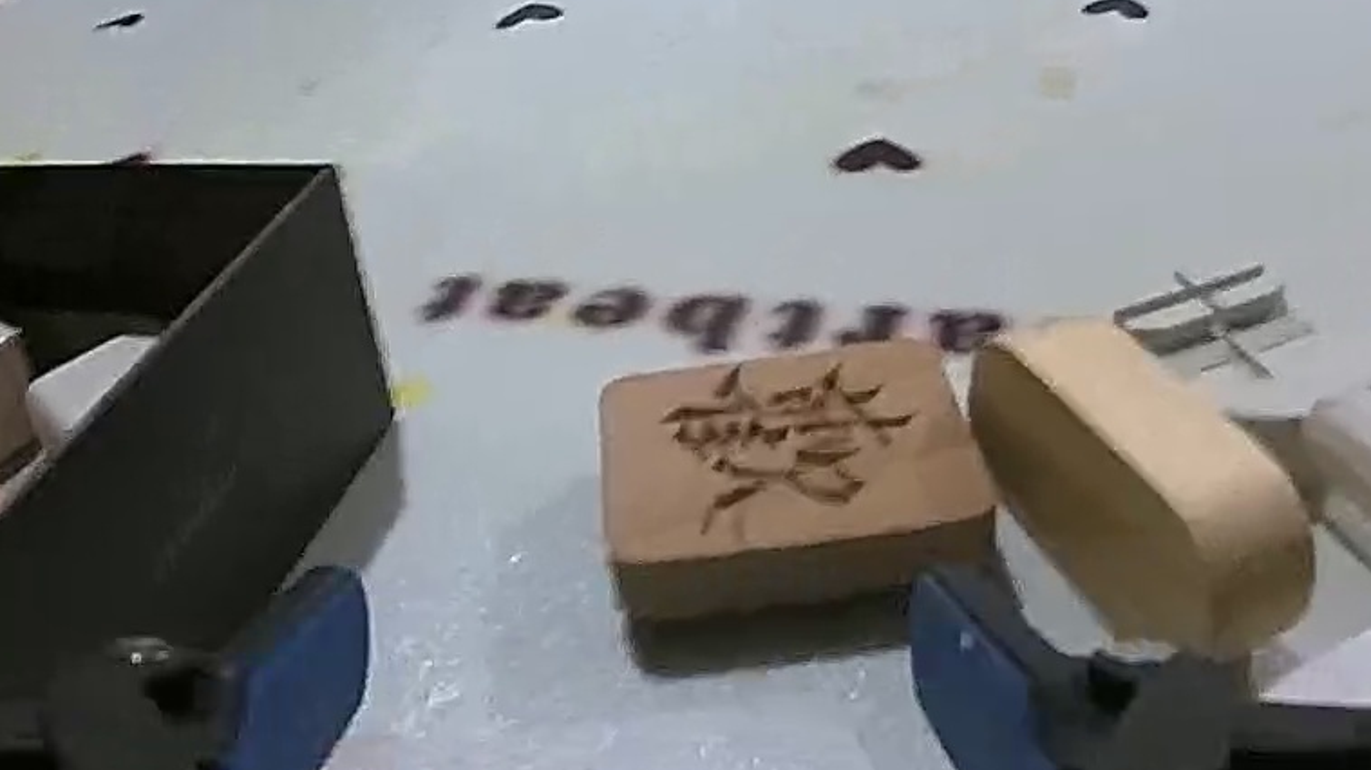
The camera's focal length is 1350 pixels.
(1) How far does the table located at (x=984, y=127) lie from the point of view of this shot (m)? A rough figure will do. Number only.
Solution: 0.43
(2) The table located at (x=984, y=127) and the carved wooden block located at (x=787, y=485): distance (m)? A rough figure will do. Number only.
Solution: 0.22
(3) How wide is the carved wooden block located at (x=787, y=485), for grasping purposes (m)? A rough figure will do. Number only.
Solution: 0.07
